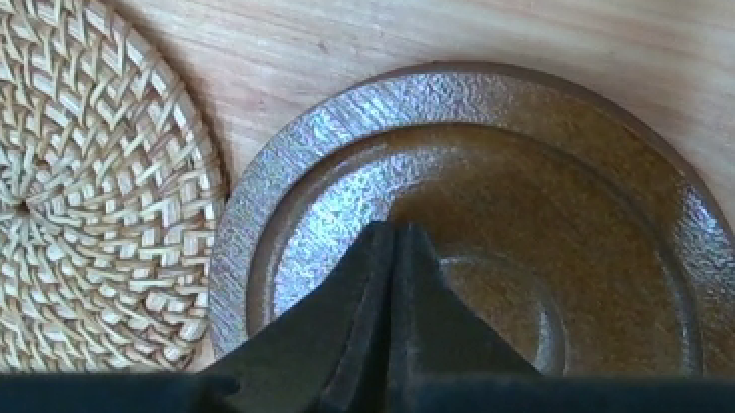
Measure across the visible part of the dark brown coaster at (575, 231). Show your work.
Physical span ≈ 9.4 cm
Edge pixels: (234, 200), (729, 233)
Span in pixels = √((729 - 234)² + (233 - 200)²) = 496 px
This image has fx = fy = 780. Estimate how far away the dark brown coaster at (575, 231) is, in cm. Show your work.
Distance from the camera = focal length · physical span / span in pixels = 780 · 9.4 / 496 = 14.8 cm
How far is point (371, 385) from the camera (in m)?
0.075
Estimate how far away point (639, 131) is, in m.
0.138
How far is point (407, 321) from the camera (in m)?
0.094
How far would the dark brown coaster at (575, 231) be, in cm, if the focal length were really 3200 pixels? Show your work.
Distance from the camera = focal length · physical span / span in pixels = 3200 · 9.4 / 496 = 60.6 cm
